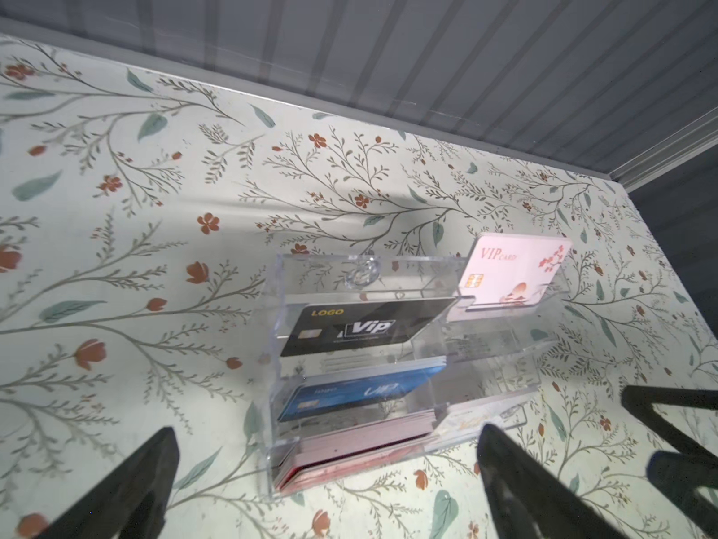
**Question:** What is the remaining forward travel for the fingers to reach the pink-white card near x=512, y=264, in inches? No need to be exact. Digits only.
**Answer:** 4

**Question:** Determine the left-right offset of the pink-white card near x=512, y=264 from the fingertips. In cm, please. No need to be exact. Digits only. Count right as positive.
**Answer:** 12

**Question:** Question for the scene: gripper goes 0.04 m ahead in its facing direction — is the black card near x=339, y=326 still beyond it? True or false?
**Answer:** True

